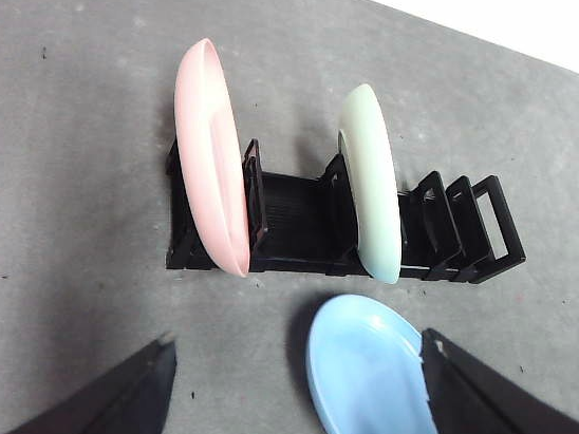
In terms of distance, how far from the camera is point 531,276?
670 millimetres

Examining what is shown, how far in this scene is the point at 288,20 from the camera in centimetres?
71.1

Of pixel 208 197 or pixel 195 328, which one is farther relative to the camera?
pixel 195 328

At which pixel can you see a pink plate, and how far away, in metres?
(212, 167), 0.326 metres

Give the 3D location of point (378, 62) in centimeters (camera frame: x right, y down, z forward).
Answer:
(14.0, -24.1, 75.7)

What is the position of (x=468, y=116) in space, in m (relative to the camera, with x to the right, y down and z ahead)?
(0.295, -0.165, 0.791)

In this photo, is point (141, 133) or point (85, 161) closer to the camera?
point (85, 161)

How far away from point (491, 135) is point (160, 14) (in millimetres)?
540

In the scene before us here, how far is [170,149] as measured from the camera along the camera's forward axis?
51.9 centimetres

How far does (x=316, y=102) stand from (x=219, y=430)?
42.9cm

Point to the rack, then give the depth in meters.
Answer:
(292, 220), 0.530 meters

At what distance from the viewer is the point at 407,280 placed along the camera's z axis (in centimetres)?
57.2

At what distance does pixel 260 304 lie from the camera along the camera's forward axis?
0.476 metres

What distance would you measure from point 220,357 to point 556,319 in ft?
1.568

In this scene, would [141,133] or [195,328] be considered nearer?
[195,328]

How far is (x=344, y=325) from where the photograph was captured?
496 millimetres

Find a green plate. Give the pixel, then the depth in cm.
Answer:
[371, 177], 38.9 cm

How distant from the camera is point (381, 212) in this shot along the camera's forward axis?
0.387 meters

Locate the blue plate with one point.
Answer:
[371,383]

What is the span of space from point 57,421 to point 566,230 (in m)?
0.828

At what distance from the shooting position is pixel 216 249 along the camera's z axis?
351 mm
